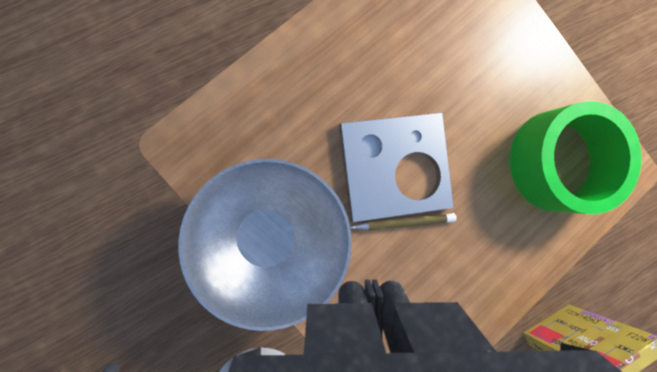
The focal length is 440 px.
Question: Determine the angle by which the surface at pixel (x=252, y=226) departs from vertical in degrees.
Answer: 90 deg

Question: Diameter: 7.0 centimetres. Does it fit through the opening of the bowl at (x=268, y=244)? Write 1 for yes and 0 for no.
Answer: 1

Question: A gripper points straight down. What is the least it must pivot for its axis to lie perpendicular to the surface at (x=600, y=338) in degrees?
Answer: 90 deg

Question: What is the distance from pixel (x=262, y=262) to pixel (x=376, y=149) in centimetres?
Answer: 14.1 centimetres

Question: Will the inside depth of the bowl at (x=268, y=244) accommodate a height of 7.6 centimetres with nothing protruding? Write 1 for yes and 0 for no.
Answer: 0

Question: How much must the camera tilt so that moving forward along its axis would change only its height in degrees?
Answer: 10 deg

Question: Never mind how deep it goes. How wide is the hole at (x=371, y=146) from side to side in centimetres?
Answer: 2.1 centimetres

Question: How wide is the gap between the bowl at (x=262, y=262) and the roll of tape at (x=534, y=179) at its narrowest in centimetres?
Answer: 17.5 centimetres

